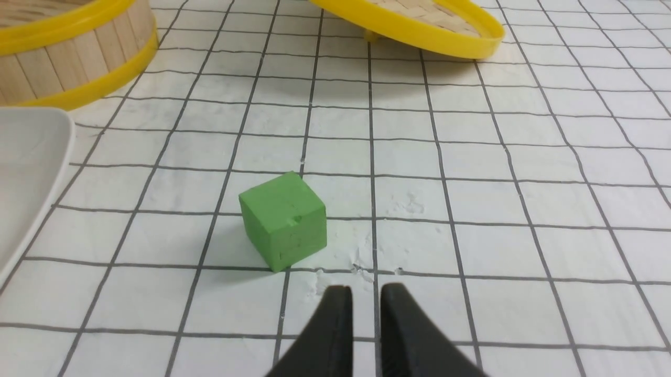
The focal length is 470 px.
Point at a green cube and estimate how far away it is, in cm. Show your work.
Position in the image: (283, 207)
Edges: (266, 182), (305, 257)
Size in the image = sqrt((305 - 266)^2 + (257 - 182)^2) = 85 px
True size: about 4.7 cm
Distance from the camera = focal length * true size / size in the image = 470 * 4.7 / 85 = 26.0 cm
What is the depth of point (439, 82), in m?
0.413
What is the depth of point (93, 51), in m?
0.361
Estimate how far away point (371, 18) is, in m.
0.348
